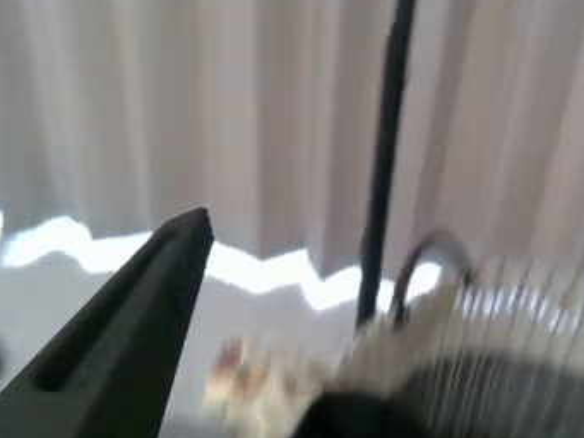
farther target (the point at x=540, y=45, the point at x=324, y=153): the point at x=324, y=153
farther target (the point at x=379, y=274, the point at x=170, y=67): the point at x=170, y=67
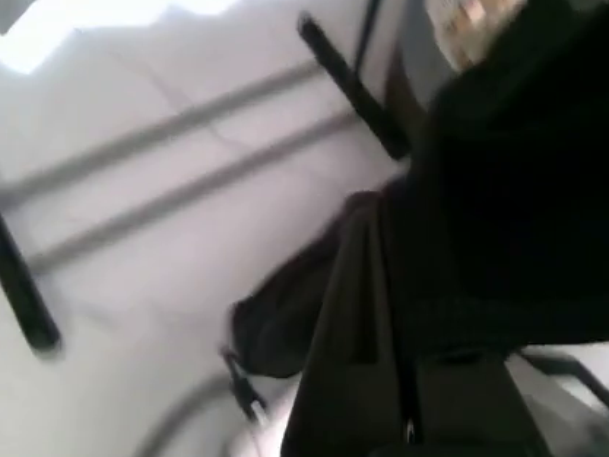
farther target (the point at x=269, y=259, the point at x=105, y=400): the point at x=269, y=259
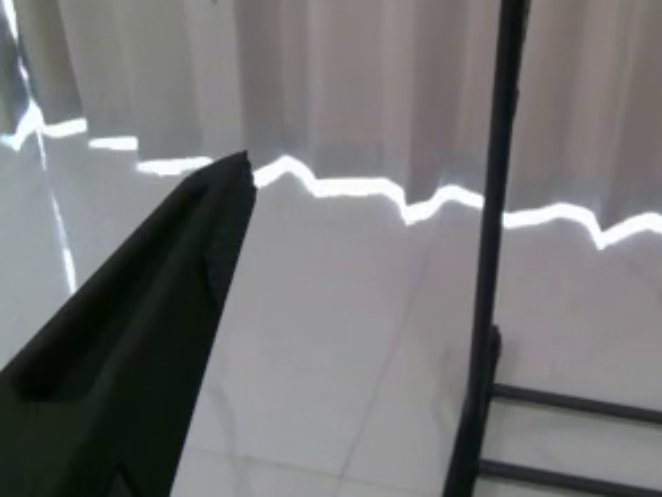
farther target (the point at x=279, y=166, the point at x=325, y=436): the point at x=279, y=166
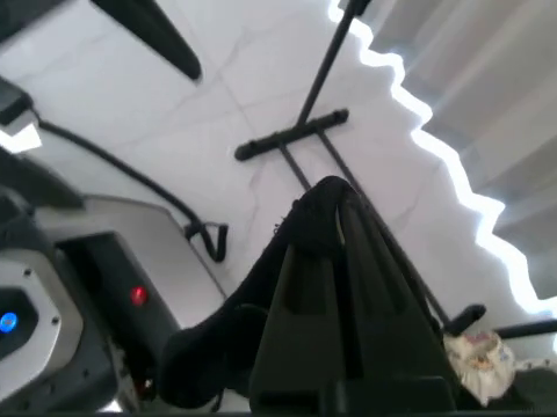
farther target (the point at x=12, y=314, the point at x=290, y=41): the point at x=290, y=41
